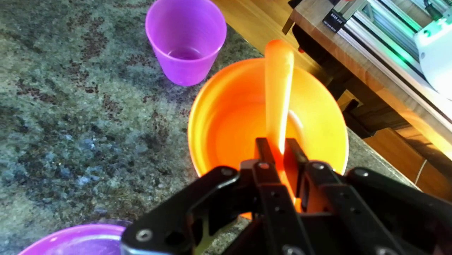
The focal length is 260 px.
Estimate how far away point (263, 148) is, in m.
0.151
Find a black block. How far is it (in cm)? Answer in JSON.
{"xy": [333, 20], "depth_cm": 50.2}
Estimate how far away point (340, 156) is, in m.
0.194
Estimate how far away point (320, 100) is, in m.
0.206
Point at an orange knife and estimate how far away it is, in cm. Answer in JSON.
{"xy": [279, 85], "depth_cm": 16.5}
